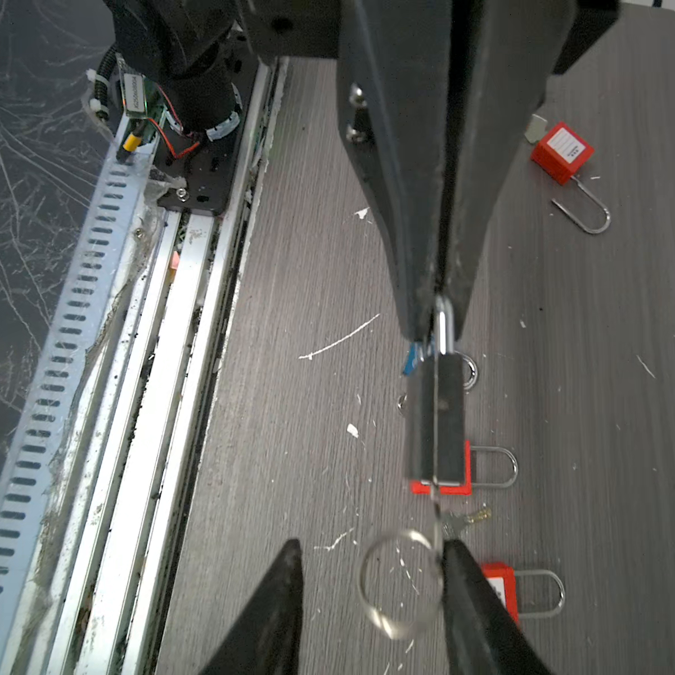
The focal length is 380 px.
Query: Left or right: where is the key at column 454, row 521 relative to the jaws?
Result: The key at column 454, row 521? right.
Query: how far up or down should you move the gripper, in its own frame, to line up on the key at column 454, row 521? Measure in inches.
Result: It's 6.6 inches down in the gripper's frame.
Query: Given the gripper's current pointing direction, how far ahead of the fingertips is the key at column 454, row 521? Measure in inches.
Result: Approx. 5.7 inches.
